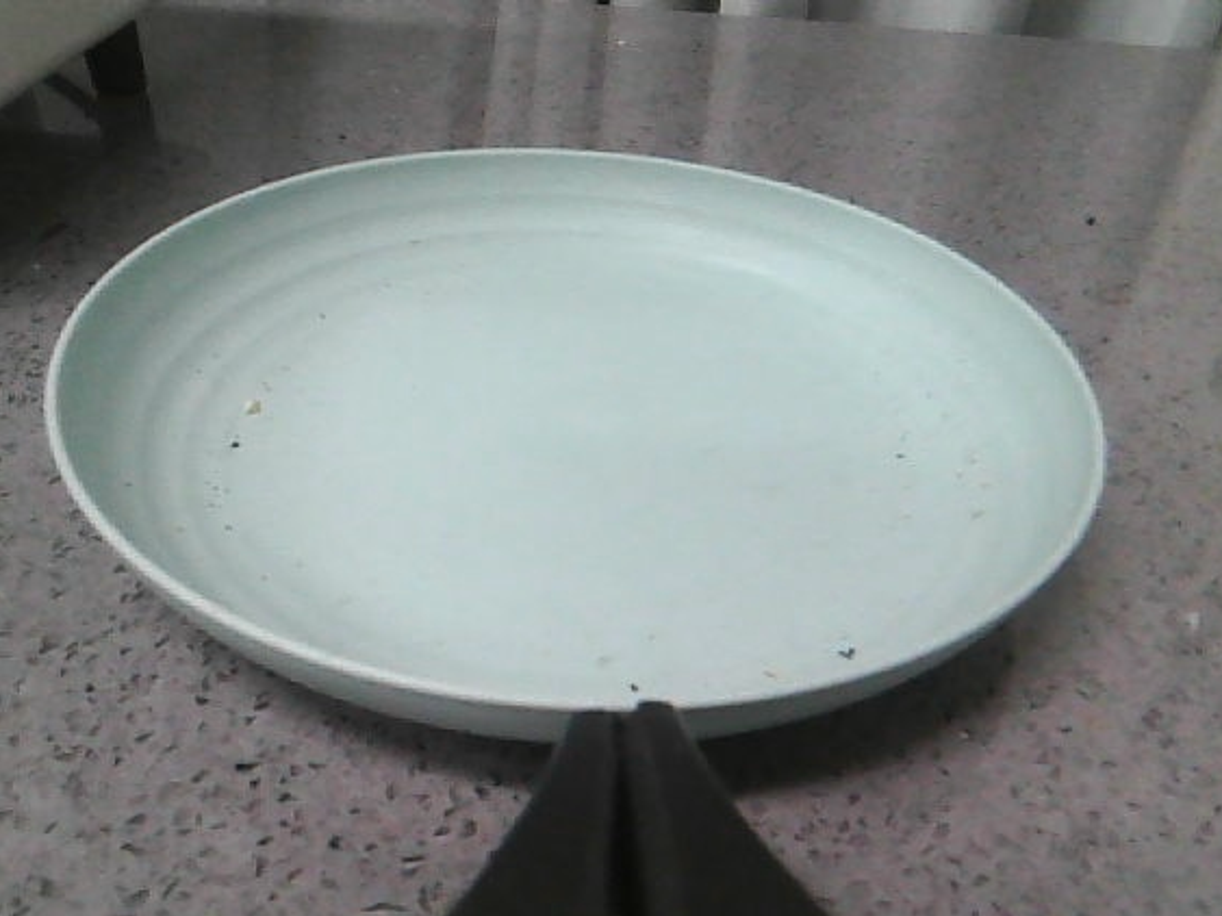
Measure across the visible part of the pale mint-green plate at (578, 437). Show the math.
Real size ~ 18.4 cm
Edge pixels: (51, 444), (1103, 444)
Apparent size = 1103 - 51 = 1052 px
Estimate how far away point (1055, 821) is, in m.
0.165
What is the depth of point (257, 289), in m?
0.257
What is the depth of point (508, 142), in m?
0.379
